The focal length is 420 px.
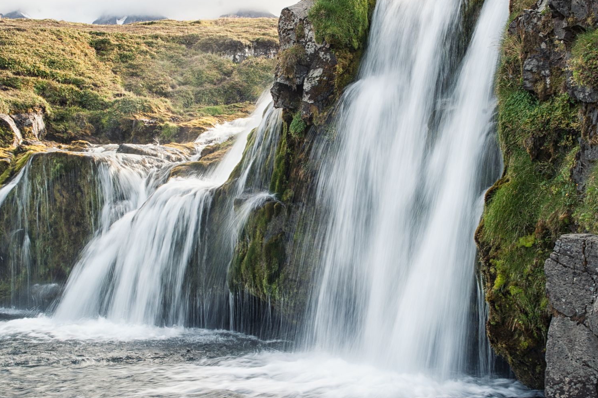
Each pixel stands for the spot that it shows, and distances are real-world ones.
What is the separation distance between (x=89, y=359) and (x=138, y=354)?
77 cm

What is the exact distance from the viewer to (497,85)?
582cm

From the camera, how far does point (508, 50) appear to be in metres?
5.69

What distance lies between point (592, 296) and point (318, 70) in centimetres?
702

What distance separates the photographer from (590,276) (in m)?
3.54

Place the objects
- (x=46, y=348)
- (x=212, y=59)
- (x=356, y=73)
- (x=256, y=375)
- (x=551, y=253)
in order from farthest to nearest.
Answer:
(x=212, y=59), (x=356, y=73), (x=46, y=348), (x=256, y=375), (x=551, y=253)

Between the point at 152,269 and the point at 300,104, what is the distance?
17.2ft

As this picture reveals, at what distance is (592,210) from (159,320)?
8608 millimetres

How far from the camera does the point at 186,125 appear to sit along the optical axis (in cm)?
2363

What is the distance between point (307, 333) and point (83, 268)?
7067 mm

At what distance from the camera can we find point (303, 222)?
8553 millimetres

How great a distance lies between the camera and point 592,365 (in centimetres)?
348

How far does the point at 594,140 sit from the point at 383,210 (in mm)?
3612

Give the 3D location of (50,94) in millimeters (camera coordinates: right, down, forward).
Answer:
(-15488, -6491, 26433)

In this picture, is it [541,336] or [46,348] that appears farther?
[46,348]

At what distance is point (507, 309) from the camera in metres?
4.55

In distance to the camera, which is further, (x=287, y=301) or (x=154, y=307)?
(x=154, y=307)

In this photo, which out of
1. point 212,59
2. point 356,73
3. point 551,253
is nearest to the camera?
point 551,253

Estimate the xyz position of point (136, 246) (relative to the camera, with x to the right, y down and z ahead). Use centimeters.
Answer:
(-414, 121, 1076)

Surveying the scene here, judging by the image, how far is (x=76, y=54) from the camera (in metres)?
32.7

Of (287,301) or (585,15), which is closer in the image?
(585,15)

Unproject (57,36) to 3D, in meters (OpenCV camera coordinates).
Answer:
(-19.55, -13.17, 34.36)

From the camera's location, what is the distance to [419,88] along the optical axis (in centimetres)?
784
